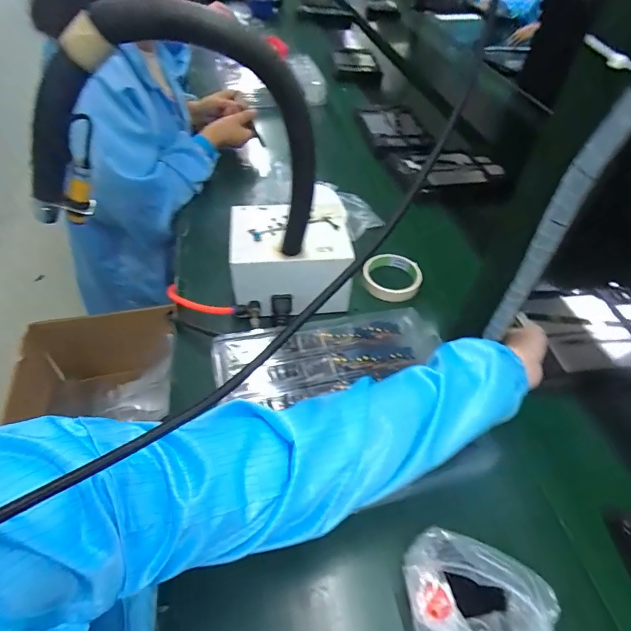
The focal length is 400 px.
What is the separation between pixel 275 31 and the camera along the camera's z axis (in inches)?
70.86

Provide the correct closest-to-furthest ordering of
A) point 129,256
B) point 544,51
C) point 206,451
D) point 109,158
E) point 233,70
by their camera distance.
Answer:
point 206,451 → point 109,158 → point 129,256 → point 233,70 → point 544,51

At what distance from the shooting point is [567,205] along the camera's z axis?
1.000 ft

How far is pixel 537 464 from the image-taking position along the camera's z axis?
0.468m

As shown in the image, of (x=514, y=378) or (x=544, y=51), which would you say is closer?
(x=514, y=378)

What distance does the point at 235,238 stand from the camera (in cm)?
52.8

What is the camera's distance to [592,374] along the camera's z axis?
50.8cm

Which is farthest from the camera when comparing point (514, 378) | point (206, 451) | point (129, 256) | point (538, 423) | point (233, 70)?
point (233, 70)

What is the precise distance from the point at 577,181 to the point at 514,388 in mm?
183

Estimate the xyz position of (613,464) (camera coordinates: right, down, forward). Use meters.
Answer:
(0.340, 0.169, 0.448)

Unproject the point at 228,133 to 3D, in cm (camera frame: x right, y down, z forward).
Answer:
(-18.1, -37.8, 83.0)

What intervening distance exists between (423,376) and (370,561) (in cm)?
19.3

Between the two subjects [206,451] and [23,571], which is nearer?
[23,571]

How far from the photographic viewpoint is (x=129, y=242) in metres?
0.827

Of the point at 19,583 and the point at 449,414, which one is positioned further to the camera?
the point at 449,414

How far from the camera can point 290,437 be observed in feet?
0.857

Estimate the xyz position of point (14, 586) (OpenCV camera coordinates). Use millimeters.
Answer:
(-131, 118, 178)

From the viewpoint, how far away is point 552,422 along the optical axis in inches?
18.95

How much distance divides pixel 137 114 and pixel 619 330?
0.836m

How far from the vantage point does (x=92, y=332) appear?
2.594 feet

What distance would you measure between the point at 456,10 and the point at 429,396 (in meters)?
2.457

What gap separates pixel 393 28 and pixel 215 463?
2.436 meters

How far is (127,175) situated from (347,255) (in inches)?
16.25
